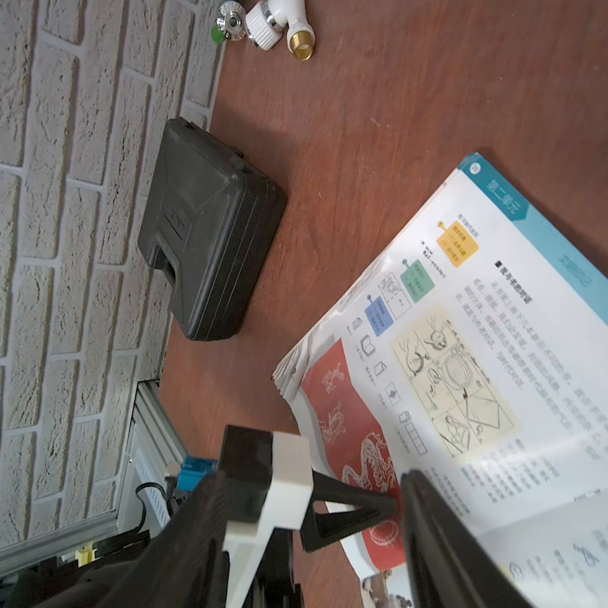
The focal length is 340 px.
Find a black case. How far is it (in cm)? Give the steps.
Location: (214, 207)
Edges: (171, 309), (231, 148)
Span in the image = √((231 - 171)² + (309 - 148)²) = 172 px
Actual span ≈ 19.0 cm
Depth = focal length × actual span / span in the image = 340 × 19.0 / 172 = 37.6 cm
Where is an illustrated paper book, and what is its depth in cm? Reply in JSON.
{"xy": [484, 370], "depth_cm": 22.1}
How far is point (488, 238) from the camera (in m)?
0.223
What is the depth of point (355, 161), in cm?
30.8
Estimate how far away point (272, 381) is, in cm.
37.7
